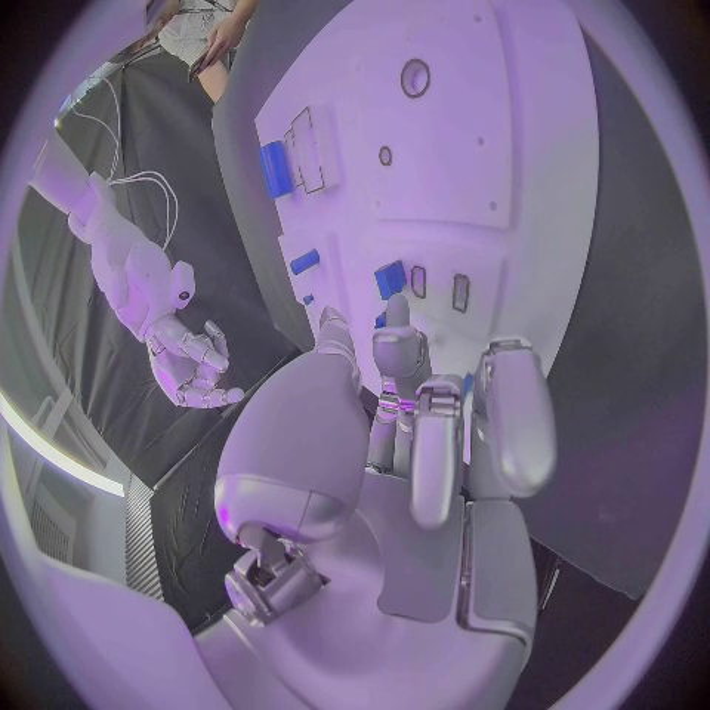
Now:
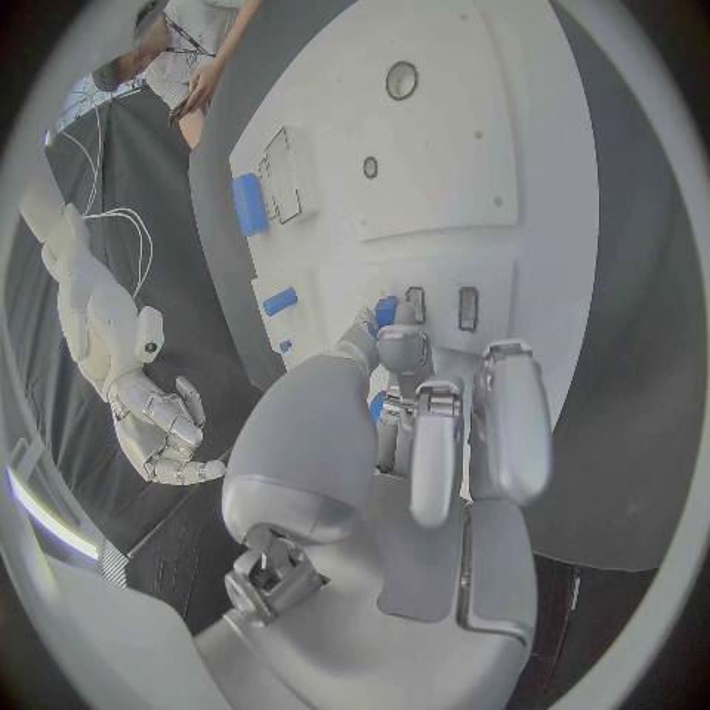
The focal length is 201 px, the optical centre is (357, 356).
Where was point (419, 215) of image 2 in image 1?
[424, 206]
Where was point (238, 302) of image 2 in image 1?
[265, 254]
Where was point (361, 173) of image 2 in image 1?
[377, 160]
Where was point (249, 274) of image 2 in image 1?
[276, 231]
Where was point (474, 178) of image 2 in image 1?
[472, 180]
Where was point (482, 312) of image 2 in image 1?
[473, 298]
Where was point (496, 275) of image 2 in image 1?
[486, 269]
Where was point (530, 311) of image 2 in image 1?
[516, 305]
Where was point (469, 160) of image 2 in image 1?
[470, 163]
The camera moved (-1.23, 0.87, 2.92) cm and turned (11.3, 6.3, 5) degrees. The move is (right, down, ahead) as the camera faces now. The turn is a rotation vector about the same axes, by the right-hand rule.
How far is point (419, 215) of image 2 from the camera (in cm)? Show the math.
Same point in image 1: (424, 206)
Lens distortion: too large to triangulate
Depth by eye ≈ 10.9 cm
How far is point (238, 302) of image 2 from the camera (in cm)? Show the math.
Same point in image 1: (265, 254)
Lens distortion: too large to triangulate
Depth by eye ≈ 43.2 cm
